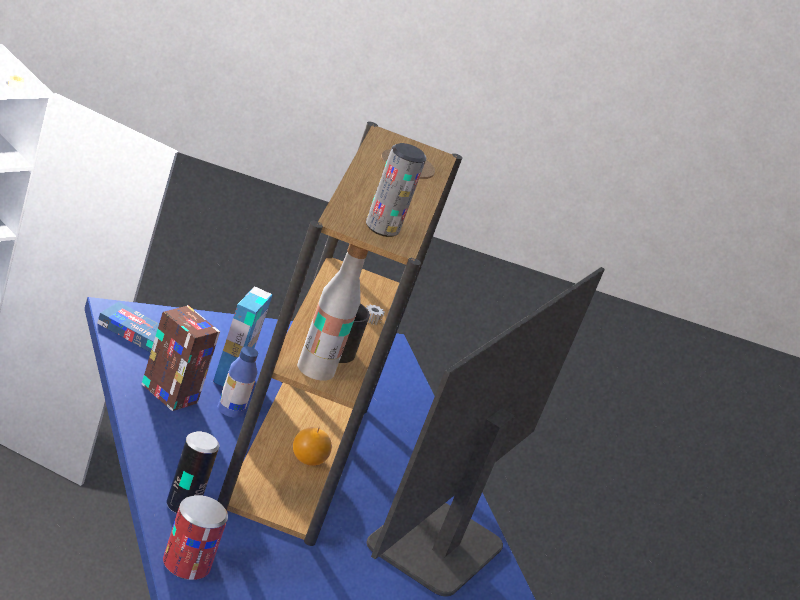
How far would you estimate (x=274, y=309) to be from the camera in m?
4.989

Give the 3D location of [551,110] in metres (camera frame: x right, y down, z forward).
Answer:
(0.506, -0.633, 5.515)

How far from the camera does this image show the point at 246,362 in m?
2.842

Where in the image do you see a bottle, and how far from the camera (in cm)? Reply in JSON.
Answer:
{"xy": [239, 383], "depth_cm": 285.1}

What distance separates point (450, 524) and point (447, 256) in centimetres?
302.2

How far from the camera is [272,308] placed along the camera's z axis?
4.991 m

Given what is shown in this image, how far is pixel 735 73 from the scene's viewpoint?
5405mm

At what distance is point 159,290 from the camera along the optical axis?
191.75 inches

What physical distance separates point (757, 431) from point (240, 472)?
2.933m

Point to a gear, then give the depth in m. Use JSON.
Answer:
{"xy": [375, 314], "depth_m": 2.744}

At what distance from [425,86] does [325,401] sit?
2671 mm

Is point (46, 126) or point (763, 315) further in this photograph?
point (763, 315)

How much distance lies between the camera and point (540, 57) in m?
5.432

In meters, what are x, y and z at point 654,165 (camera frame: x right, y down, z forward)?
(0.860, -0.454, 5.577)

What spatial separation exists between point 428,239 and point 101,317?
2.040 feet

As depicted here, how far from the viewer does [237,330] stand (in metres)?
2.902

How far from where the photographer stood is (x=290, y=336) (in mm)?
2637

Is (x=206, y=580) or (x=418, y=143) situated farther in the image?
(x=418, y=143)

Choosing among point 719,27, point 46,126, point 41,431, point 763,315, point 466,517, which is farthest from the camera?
point 763,315
